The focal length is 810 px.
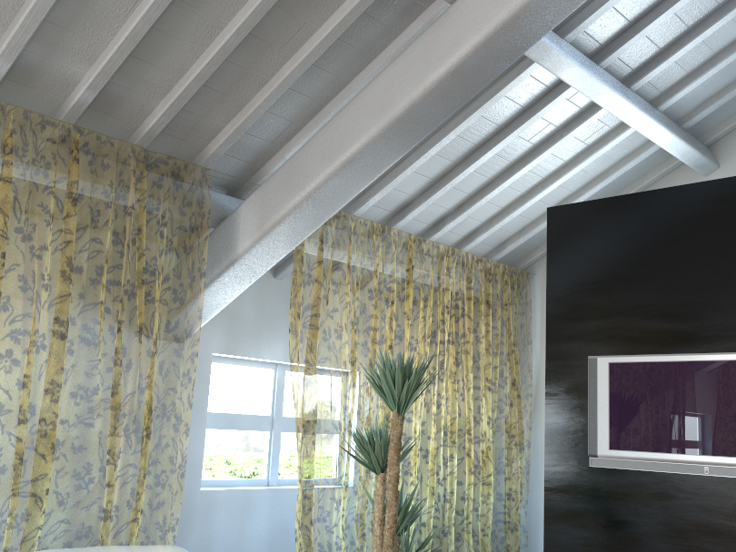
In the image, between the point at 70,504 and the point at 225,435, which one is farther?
the point at 70,504

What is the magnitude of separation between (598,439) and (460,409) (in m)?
8.70

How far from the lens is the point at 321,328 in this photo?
1154cm

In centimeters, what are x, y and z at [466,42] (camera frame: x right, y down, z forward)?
(46, -110, 378)

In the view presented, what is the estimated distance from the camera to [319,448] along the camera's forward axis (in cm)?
1127

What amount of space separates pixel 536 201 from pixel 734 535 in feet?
9.50

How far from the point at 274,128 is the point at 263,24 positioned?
2.63 feet

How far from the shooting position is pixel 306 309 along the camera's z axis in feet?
37.7

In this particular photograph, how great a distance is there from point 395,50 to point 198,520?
10.9 feet

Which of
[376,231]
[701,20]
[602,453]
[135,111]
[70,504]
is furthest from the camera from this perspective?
[376,231]

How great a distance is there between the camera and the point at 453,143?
5.37 meters

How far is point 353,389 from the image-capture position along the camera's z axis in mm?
15778

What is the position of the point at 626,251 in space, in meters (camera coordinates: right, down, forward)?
(1.53, -0.15, 4.78)

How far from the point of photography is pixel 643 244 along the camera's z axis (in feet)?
15.5

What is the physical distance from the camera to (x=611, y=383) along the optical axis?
4647 mm

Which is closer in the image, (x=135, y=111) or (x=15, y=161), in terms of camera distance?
(x=135, y=111)

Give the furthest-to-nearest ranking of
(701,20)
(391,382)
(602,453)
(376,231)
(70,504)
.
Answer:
(376,231), (70,504), (701,20), (602,453), (391,382)

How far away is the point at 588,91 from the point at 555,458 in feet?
7.29

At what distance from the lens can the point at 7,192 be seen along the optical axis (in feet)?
44.2

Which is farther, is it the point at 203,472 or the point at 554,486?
the point at 203,472

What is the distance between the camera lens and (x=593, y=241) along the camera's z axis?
16.2 feet

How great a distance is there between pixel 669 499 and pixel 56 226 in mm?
7587

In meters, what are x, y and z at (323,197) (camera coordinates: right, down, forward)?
(-0.25, -0.43, 4.45)
